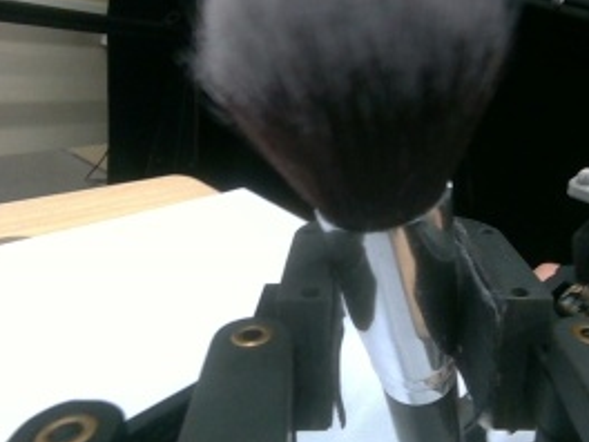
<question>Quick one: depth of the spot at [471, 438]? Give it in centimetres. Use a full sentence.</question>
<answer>From the lens, the spot at [471, 438] is about 15.5 cm away.</answer>
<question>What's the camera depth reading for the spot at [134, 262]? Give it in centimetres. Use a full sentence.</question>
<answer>The camera is separated from the spot at [134, 262] by 41.0 cm.</answer>
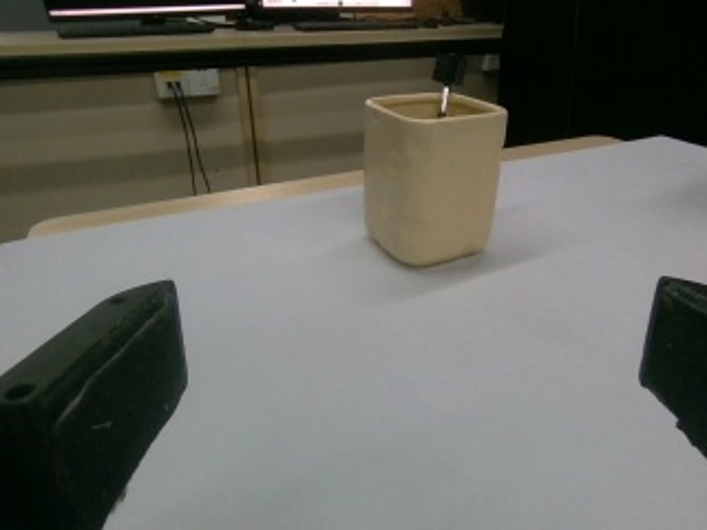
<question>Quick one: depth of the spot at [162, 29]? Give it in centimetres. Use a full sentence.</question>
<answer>From the lens, the spot at [162, 29] is about 148.8 cm away.</answer>
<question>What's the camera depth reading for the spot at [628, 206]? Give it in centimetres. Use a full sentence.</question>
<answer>The camera is separated from the spot at [628, 206] by 45.4 cm.</answer>
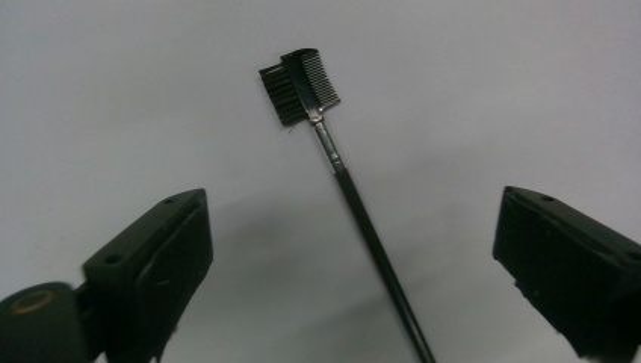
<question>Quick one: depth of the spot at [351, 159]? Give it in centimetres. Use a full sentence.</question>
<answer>From the lens, the spot at [351, 159] is about 13.5 cm away.</answer>
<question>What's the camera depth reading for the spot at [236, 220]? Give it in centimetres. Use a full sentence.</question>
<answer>The camera is separated from the spot at [236, 220] by 13.1 cm.</answer>
